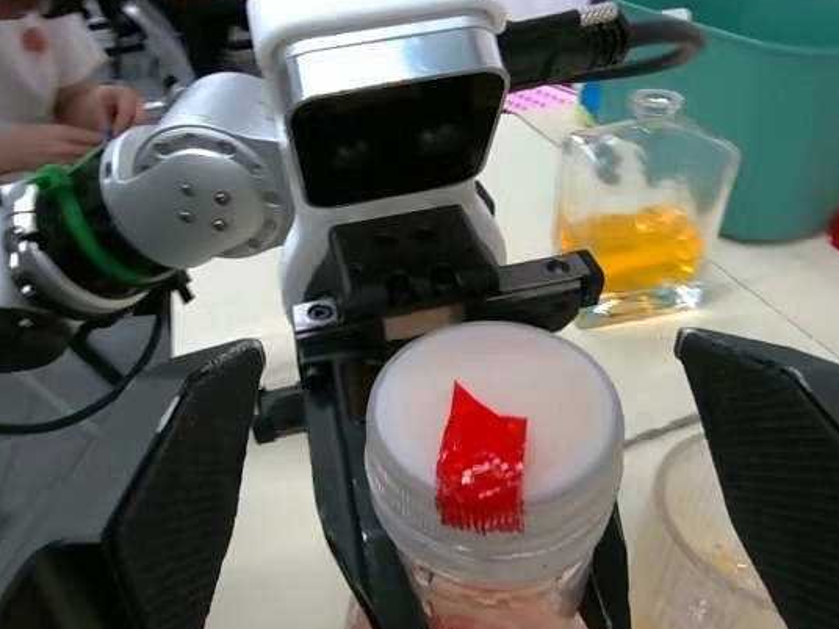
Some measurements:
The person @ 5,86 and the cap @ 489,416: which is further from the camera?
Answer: the person
